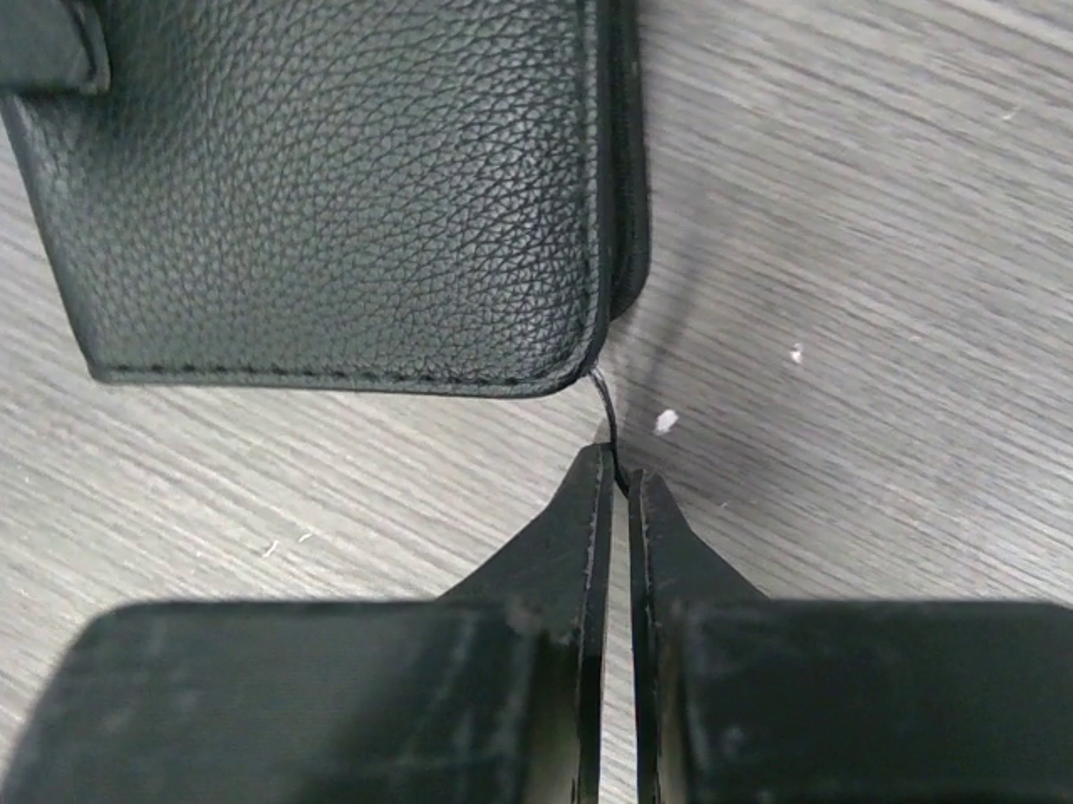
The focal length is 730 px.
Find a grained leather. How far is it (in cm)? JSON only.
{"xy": [334, 216], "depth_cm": 12.6}
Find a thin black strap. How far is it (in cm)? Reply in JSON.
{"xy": [24, 46], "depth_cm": 11.2}
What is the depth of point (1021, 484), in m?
0.138
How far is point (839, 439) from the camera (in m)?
0.143
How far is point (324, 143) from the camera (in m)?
0.122
